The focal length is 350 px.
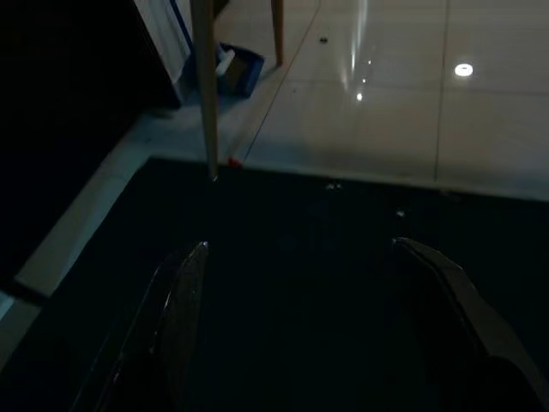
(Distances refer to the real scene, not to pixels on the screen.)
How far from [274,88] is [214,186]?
0.467m

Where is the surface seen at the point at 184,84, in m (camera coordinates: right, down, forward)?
(-0.337, -0.437, 1.297)

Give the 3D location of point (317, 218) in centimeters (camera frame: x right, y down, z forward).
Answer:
(11.1, 4.1, 91.1)

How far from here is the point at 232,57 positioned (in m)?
1.301

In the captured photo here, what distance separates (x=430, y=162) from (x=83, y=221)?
3.348 feet

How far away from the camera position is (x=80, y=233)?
1.028m

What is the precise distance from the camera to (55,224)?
106.1 cm

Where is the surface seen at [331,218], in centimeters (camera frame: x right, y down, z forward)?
(14.6, 4.1, 90.4)

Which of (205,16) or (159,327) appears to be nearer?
(159,327)

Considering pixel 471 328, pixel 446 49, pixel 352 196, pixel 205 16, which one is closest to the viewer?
pixel 471 328

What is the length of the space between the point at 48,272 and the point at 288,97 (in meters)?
0.915

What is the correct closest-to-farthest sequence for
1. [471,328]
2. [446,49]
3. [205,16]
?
[471,328], [205,16], [446,49]

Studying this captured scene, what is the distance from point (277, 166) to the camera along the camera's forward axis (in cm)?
104.7

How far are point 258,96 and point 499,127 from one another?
764 mm

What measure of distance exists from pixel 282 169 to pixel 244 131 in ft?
0.743

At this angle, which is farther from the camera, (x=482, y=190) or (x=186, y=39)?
(x=186, y=39)

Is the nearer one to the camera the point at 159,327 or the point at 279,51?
the point at 159,327

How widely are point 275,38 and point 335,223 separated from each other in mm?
746

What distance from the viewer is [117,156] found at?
1.201 meters

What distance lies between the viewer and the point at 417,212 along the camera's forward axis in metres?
0.877

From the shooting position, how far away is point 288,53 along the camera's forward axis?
1382 millimetres

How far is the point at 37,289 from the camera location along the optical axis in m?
0.935

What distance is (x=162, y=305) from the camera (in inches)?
3.02
